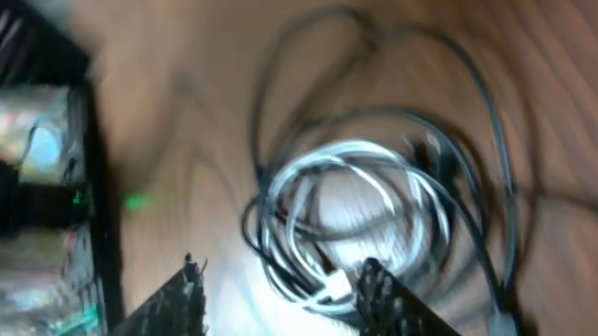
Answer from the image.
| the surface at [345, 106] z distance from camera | 26 cm |
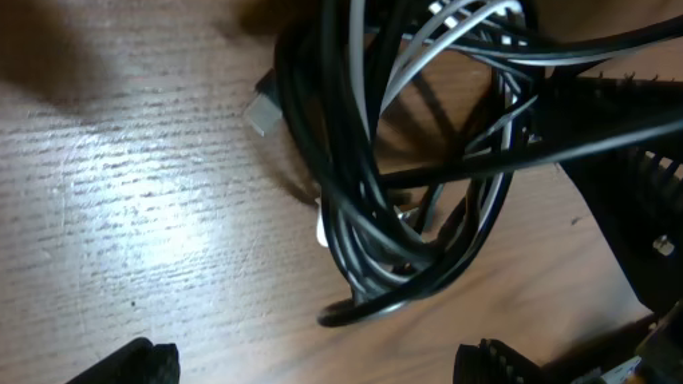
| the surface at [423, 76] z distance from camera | 16 cm |
